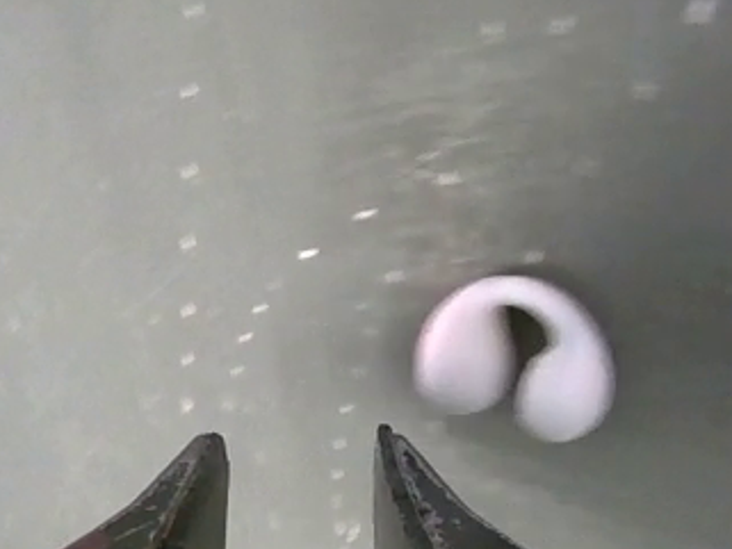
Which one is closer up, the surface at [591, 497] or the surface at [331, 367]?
The surface at [591, 497].
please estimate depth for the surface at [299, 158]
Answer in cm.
15.5 cm.
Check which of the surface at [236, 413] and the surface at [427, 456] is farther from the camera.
The surface at [236, 413].
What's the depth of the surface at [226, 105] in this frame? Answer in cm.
16.2 cm.
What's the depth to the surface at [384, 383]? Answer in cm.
15.9 cm.
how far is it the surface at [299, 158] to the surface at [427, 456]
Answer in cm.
5.7 cm.
